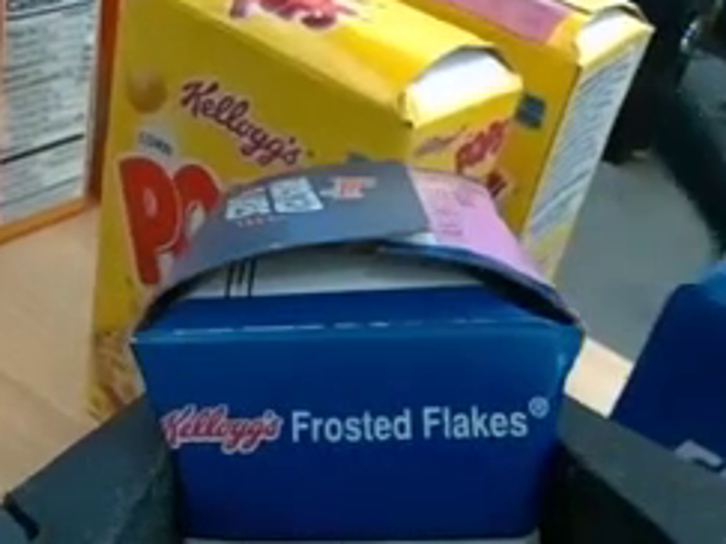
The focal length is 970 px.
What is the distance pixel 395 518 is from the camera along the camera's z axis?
0.289 ft

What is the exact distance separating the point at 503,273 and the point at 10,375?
208 mm

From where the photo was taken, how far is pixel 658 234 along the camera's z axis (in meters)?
2.57

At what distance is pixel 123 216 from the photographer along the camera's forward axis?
0.717 ft

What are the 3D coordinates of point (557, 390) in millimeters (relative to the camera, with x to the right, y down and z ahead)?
(17, 10, 87)

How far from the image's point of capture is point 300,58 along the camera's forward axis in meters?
0.17

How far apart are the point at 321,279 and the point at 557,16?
0.463 feet

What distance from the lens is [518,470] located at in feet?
0.29

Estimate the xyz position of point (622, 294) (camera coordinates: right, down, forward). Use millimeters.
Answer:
(587, 49, 2294)

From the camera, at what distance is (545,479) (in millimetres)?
88

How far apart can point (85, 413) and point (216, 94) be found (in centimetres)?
11.1

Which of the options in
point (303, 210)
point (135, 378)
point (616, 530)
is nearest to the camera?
point (616, 530)

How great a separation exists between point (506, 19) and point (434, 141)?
54 millimetres

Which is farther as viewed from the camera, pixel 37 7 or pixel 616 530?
pixel 37 7

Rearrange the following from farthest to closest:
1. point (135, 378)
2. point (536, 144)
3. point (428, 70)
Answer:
point (135, 378), point (536, 144), point (428, 70)

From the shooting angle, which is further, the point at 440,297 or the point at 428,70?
the point at 428,70

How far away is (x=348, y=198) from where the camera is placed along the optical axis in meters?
0.10

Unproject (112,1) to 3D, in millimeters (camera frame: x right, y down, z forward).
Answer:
(-78, -84, 292)

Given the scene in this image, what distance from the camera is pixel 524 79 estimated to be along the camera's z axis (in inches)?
8.36

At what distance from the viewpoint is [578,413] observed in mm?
96

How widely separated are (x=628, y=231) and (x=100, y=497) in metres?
2.57

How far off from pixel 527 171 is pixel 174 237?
0.08m

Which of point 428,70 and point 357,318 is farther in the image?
point 428,70
